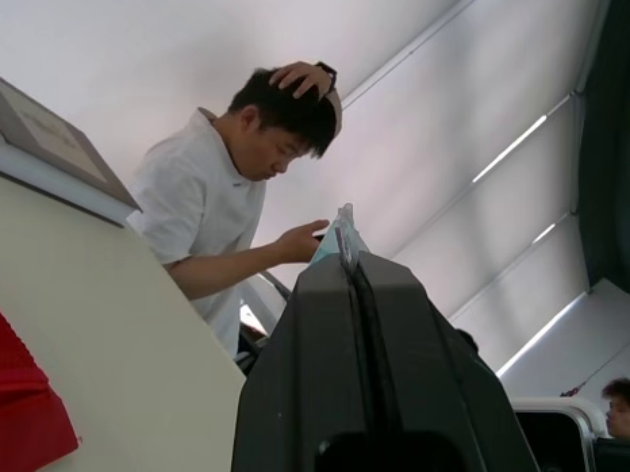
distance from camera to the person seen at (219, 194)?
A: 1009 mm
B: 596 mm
A: 1009 mm
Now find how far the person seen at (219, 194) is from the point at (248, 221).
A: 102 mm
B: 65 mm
A: 102 mm
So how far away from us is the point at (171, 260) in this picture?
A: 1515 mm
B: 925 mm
B: 925 mm
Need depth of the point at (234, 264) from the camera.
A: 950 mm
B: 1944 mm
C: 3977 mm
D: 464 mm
A: 950 mm
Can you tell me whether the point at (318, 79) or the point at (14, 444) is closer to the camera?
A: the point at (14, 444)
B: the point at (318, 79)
A: the point at (14, 444)
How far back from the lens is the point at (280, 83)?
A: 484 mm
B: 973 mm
B: 973 mm
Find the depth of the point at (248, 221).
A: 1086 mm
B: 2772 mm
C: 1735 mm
A: 1086 mm
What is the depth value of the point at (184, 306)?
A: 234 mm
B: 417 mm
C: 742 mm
C: 742 mm
